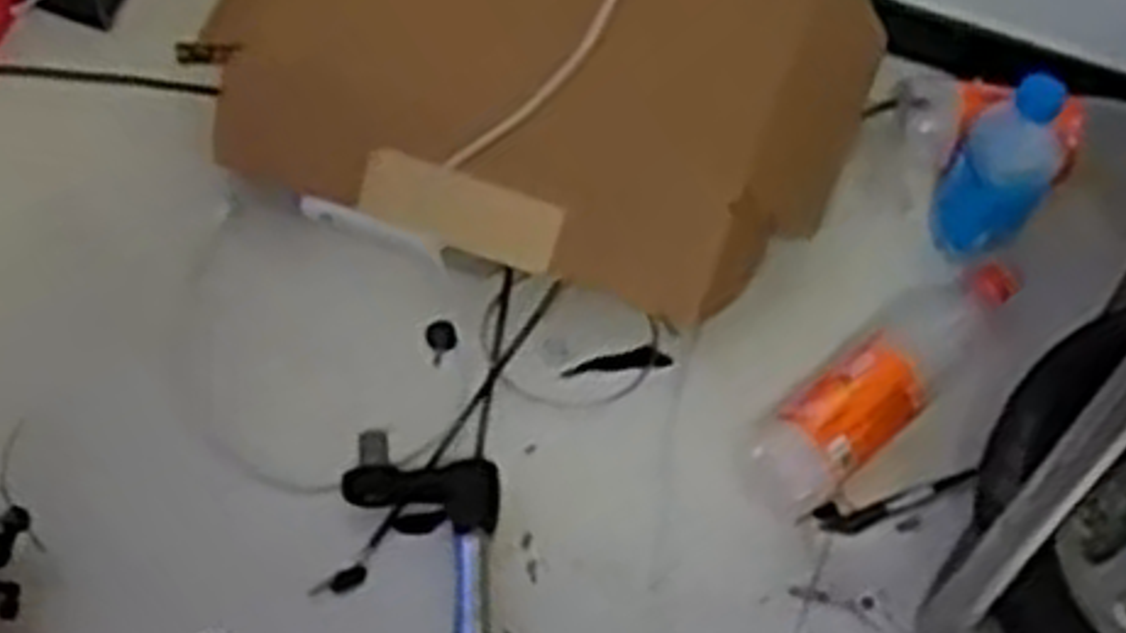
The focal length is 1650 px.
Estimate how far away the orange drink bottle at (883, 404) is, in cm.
112.7
